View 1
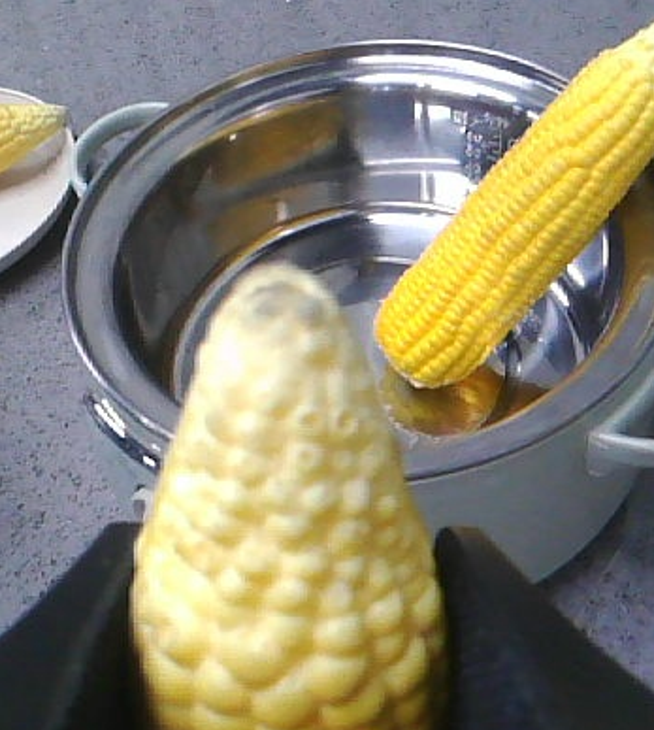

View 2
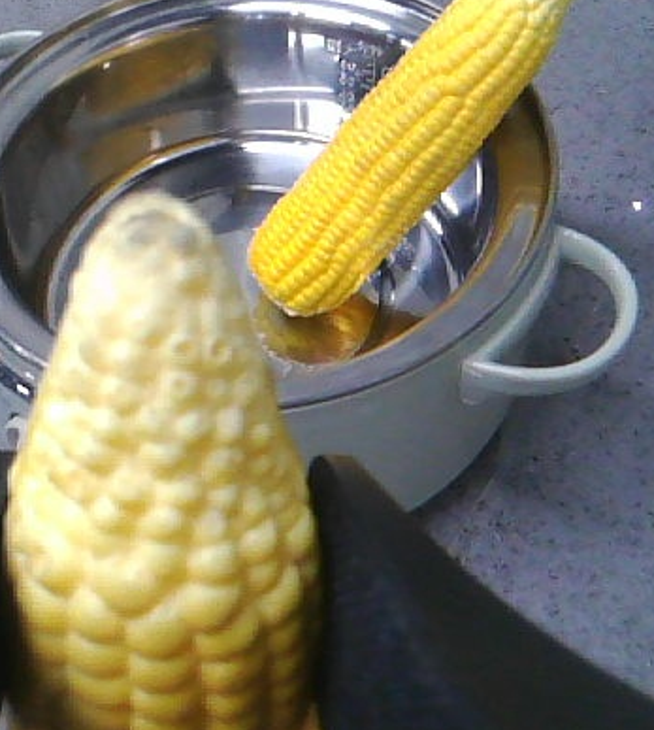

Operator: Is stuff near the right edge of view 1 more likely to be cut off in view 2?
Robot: No
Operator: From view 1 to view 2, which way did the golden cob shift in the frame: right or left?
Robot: Left
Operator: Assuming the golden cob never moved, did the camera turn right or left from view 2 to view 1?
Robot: Left
